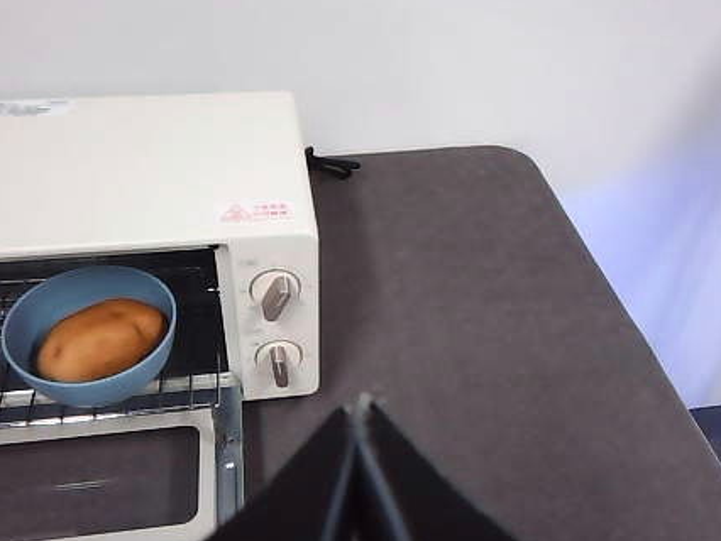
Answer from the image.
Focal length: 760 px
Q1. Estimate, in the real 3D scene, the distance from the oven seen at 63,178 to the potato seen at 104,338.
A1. 12.2 cm.

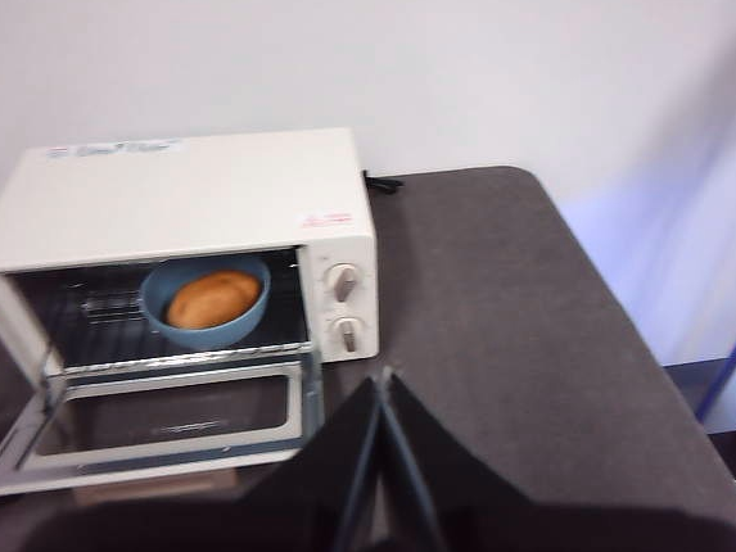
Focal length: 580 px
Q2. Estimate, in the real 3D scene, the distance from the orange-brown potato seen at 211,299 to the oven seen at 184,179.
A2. 12.8 cm.

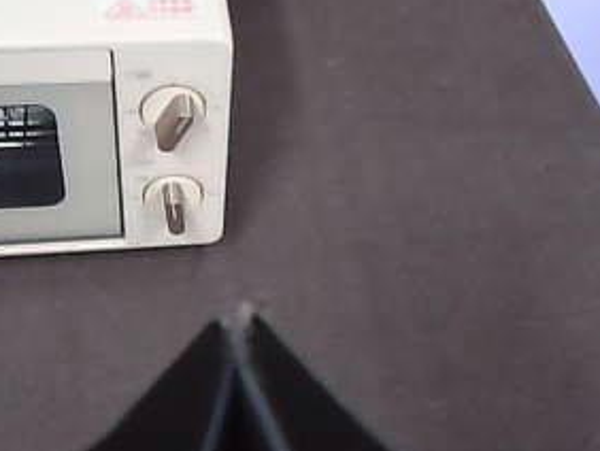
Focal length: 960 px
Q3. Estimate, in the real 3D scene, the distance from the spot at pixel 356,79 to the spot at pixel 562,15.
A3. 42.2 cm.

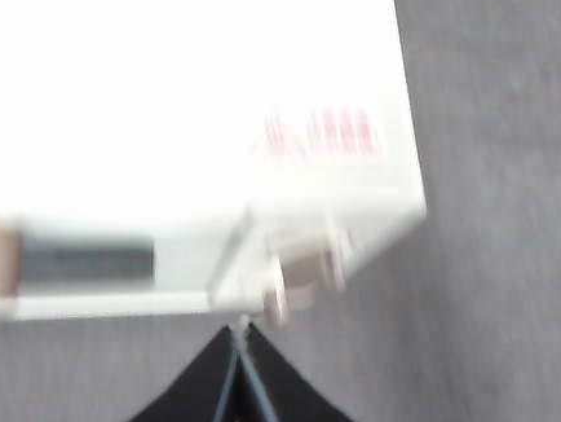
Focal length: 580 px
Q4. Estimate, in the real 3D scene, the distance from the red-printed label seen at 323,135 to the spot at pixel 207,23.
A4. 6.0 cm.

